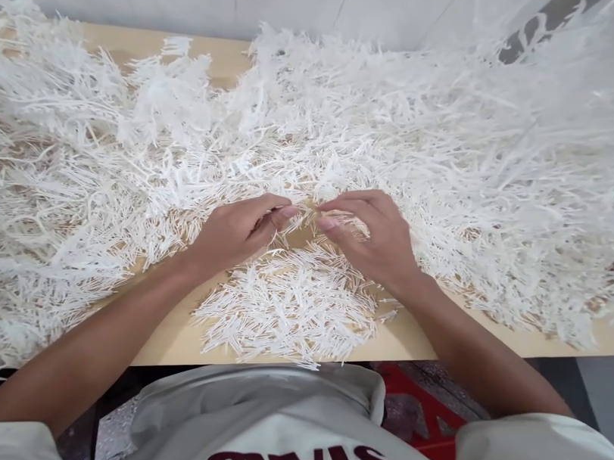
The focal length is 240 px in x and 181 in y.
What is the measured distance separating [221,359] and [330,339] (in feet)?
0.407

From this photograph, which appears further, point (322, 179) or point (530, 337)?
point (530, 337)

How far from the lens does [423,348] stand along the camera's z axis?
31.3cm

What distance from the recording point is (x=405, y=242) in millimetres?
242

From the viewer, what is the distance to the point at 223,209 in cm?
21.1

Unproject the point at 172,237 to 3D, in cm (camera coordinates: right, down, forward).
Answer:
(-15.6, 1.2, 25.6)

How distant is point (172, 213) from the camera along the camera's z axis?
267mm

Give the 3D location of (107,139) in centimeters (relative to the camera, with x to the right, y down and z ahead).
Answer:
(-22.8, -13.9, 24.3)

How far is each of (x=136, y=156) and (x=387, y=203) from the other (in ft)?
0.895

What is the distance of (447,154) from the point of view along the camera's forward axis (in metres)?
0.324

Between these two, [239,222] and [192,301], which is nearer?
[239,222]

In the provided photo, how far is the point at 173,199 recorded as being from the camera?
0.765 feet

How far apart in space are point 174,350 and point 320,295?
7.12 inches

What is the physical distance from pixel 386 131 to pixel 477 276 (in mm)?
274

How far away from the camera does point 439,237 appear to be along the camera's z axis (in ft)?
1.173

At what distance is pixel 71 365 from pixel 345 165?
1.291ft

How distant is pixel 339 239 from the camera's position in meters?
0.232

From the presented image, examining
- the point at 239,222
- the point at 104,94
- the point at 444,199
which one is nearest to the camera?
the point at 239,222

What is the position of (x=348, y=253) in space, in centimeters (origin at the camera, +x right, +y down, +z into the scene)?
(3.8, 3.0, 23.9)

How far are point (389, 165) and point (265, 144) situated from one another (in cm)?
16.5

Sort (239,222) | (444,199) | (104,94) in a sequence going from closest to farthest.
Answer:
(239,222), (104,94), (444,199)

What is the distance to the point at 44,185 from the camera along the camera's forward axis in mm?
209

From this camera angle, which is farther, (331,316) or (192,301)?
(331,316)
